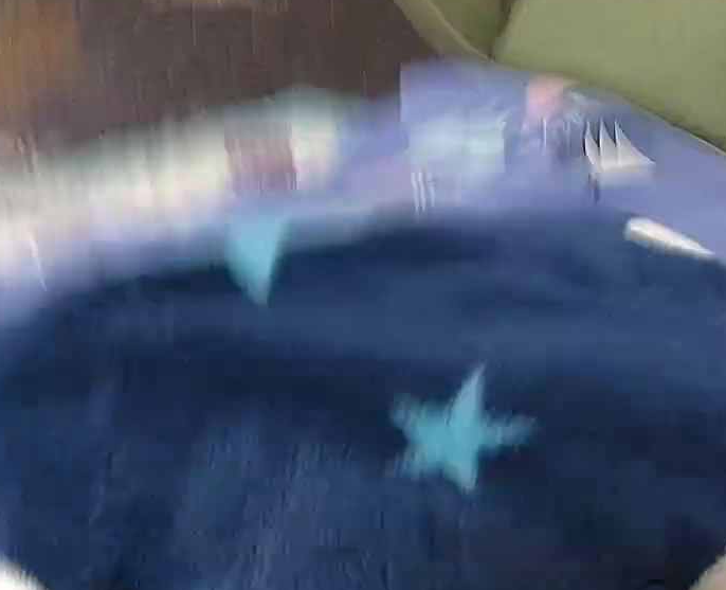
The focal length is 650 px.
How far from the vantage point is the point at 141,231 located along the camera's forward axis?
0.655m

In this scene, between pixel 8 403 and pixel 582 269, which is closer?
pixel 8 403

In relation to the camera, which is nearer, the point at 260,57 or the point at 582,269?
the point at 582,269

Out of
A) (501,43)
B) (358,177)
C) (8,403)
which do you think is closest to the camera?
(8,403)

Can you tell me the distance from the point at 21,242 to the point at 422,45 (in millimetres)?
760

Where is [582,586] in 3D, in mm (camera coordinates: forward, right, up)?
(90, 35, -44)

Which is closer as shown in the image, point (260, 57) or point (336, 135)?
point (336, 135)

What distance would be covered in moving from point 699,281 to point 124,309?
0.147 meters

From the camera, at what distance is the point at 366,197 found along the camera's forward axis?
580 mm

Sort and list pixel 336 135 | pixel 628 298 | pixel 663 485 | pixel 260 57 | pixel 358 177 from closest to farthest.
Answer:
pixel 663 485 → pixel 628 298 → pixel 358 177 → pixel 336 135 → pixel 260 57

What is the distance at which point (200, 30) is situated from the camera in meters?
0.994

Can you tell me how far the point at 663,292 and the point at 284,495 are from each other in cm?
10.8

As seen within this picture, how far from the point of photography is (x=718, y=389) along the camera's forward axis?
120 mm

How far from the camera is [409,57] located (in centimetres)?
107.6

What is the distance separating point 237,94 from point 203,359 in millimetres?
883

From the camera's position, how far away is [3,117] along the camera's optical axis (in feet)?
2.796

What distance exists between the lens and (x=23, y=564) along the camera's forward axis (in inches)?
4.12

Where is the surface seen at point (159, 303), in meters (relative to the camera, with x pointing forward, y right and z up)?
(0.151, -0.048, -0.001)

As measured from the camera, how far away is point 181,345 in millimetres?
138

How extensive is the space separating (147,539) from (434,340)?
72 millimetres

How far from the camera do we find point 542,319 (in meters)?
0.147

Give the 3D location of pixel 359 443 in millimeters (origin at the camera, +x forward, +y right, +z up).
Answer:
(116, -1, -27)

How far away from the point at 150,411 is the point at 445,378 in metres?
0.059
